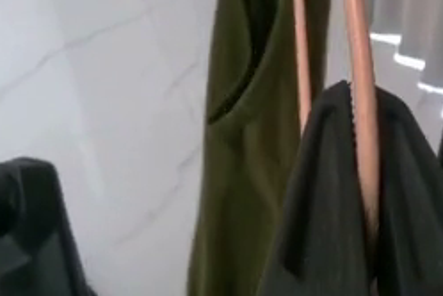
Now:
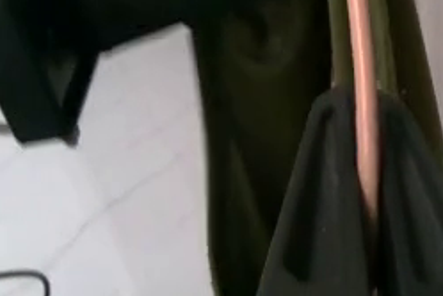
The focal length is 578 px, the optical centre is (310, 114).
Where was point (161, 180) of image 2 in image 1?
[127, 30]
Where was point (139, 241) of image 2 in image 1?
[97, 84]
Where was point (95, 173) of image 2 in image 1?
[61, 10]
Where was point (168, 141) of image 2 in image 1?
out of view
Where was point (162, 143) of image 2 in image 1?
out of view
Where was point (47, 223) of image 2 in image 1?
[6, 50]
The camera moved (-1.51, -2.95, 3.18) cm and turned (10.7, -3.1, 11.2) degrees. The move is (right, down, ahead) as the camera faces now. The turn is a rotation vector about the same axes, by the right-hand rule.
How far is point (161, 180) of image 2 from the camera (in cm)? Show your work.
Match in image 1: (127, 30)
Lens distortion: small
Without the rotation = (127, 30) rotated by (-10.7, 3.1, -11.2) degrees = (159, 172)
Disparity in y = 172 - 180 = -8 px, too small to triangulate
Depth by eye ≈ 208.5 cm
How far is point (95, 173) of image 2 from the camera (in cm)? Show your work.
Match in image 1: (61, 10)
Lens distortion: small
Without the rotation = (61, 10) rotated by (-10.7, 3.1, -11.2) degrees = (94, 165)
Disparity in y = 165 - 173 = -8 px, too small to triangulate
Depth by eye ≈ 220.7 cm
